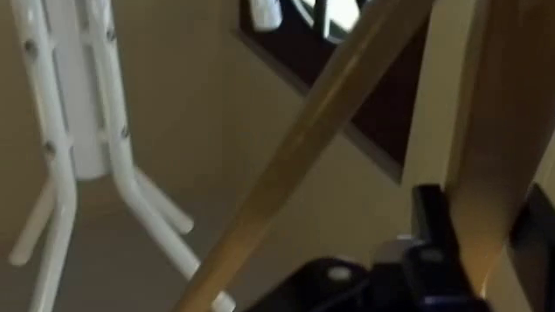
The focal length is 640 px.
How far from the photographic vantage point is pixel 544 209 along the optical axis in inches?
5.51

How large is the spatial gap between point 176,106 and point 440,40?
1166mm

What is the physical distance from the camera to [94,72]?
1.596 ft

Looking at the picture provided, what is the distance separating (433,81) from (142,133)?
3.816 ft

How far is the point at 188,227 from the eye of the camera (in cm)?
66.0

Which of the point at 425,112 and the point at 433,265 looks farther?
the point at 425,112

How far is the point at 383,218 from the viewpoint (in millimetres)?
1634

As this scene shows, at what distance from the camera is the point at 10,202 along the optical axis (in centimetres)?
231.6

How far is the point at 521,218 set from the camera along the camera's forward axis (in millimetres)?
143

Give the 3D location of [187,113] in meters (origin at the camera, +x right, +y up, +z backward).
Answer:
(-0.290, 0.142, -2.170)

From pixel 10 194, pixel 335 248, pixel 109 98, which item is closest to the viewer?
pixel 109 98

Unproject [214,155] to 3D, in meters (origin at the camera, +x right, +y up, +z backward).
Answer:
(-0.218, 0.004, -2.328)

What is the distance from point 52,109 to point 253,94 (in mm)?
1569

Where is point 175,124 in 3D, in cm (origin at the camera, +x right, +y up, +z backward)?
(-33.0, 10.4, -217.2)

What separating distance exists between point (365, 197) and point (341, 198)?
13.6 centimetres

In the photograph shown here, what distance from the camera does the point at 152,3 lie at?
1899mm

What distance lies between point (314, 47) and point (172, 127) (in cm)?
65.1

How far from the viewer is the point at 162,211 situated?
62.4 cm

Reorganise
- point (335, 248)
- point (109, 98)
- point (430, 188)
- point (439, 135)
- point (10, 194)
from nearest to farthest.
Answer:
point (430, 188), point (109, 98), point (439, 135), point (335, 248), point (10, 194)

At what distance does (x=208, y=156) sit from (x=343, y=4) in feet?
3.077

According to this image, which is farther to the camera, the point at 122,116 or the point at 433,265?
the point at 122,116

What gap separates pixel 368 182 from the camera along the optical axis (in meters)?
1.643

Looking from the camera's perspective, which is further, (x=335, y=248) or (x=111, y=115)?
(x=335, y=248)
